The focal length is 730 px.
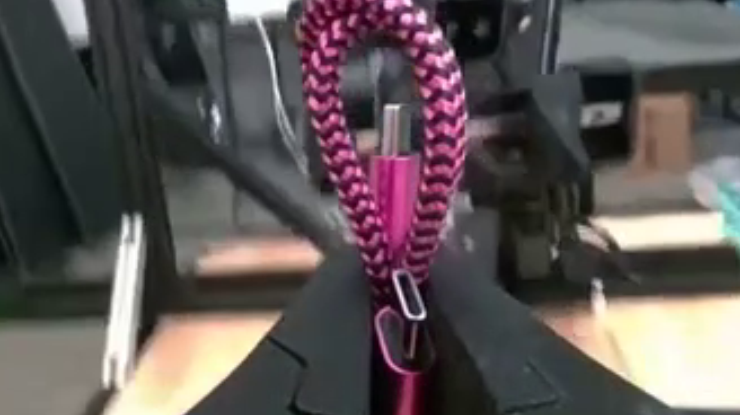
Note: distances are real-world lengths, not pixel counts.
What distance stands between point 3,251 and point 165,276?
2.42 meters

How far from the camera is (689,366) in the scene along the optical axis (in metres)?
0.59

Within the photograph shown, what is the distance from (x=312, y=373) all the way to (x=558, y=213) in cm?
64.8

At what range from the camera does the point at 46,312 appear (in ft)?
2.45

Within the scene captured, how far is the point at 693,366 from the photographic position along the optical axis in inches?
23.19

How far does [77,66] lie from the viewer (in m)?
3.15

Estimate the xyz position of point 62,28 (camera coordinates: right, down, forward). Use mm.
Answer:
(-1357, -788, 3070)

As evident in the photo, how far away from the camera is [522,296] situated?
696mm

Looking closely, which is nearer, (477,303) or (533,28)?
(477,303)

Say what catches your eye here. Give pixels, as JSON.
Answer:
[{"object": "pink cable", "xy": [375, 80]}]

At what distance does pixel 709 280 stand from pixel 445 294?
26.52 inches

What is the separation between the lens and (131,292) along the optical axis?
2.189 ft

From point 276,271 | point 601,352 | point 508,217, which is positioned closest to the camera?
point 601,352

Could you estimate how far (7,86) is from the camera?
2.79 meters

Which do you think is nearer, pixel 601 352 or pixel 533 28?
pixel 533 28

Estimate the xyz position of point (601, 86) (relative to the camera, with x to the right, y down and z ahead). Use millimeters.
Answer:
(123, -65, 396)

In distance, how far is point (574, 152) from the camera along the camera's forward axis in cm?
36.8

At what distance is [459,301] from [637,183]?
10.998ft
